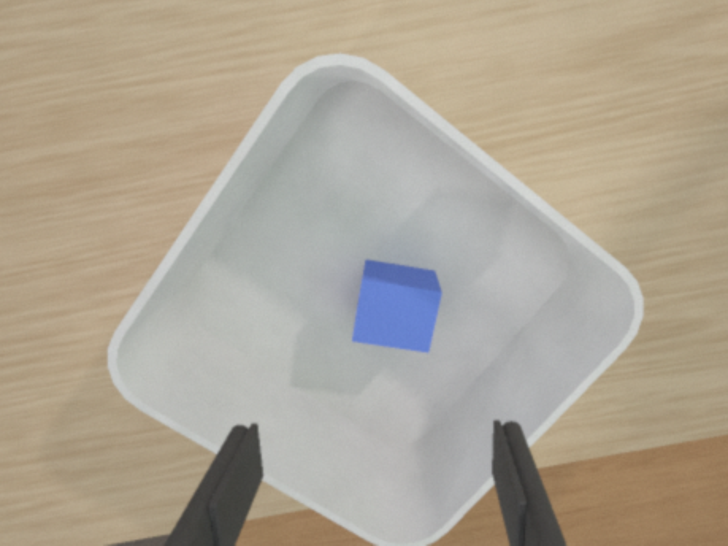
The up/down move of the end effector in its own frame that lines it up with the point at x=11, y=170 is 6 cm up.
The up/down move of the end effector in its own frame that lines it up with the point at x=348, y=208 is 4 cm up.
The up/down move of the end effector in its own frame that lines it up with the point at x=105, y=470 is 16 cm down.
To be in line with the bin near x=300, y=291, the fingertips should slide 6 cm to the left.
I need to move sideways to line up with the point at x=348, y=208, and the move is 3 cm to the left.
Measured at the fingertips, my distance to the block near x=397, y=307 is 14 cm.
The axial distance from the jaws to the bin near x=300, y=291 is 18 cm.
